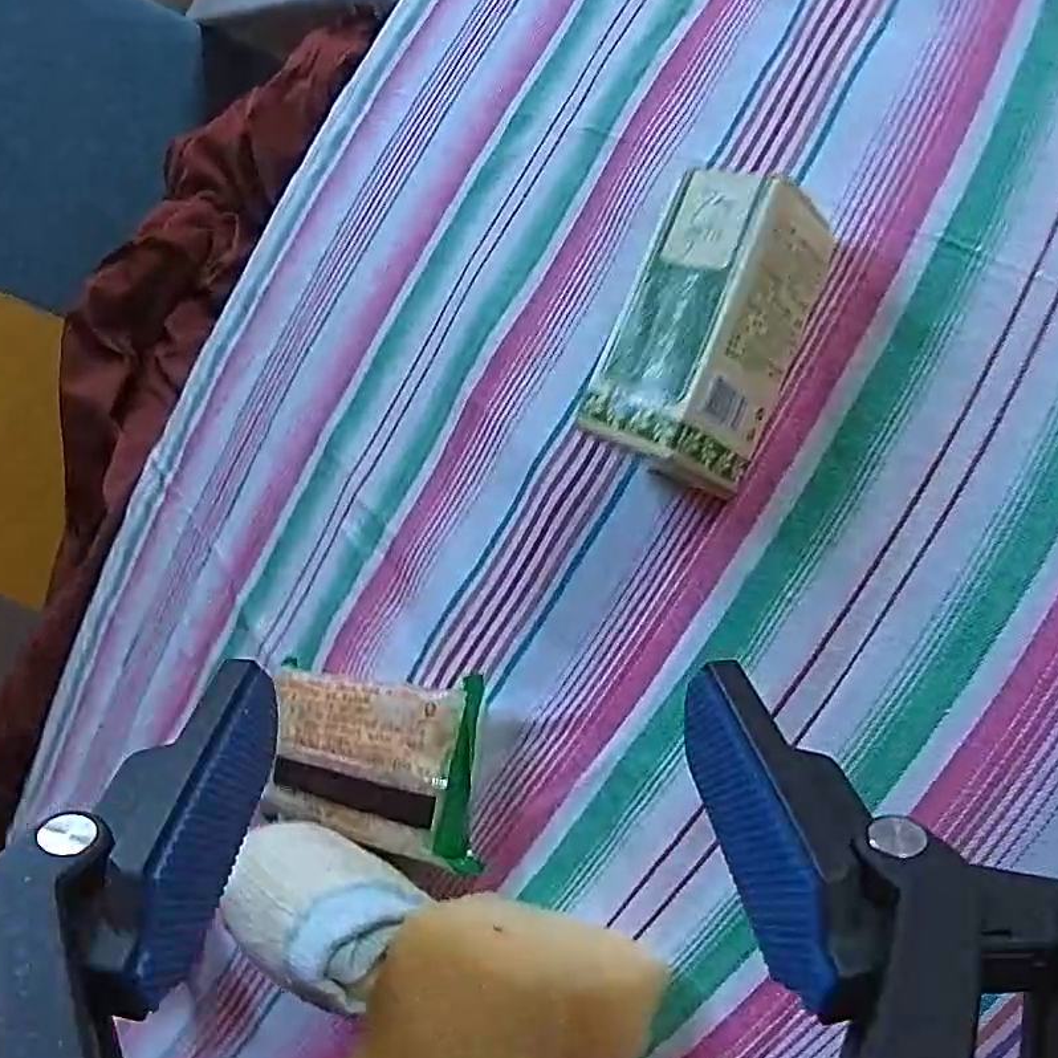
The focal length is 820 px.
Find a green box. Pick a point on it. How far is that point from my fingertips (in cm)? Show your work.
Where the fingertips would meet: pixel (482, 679), depth ≈ 12.9 cm
Green box: pixel (713, 326), depth ≈ 16.6 cm
Forward = object depth − fingertip depth = 16.6 − 12.9 = 3.7 cm
Right of the fingertips ≈ 4.9 cm
Down from the fingertips ≈ -6.4 cm
Distance = √(forward² + right² + down²) = √(3.7² + 4.9² + (-6.4)²) = 8.9 cm
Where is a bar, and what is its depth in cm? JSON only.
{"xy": [369, 764], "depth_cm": 22.0}
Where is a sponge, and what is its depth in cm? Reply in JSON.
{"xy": [501, 1036], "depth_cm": 13.8}
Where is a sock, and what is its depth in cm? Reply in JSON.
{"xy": [322, 903], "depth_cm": 17.3}
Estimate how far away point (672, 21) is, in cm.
24.5
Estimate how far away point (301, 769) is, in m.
0.240
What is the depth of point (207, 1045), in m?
0.263
